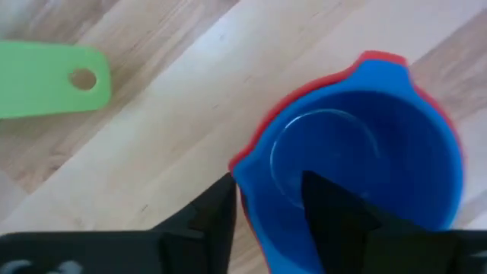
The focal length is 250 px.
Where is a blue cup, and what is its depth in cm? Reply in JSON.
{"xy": [361, 130], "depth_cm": 13.4}
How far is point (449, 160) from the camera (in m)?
0.090
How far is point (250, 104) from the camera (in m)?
0.144
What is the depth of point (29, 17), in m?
0.138
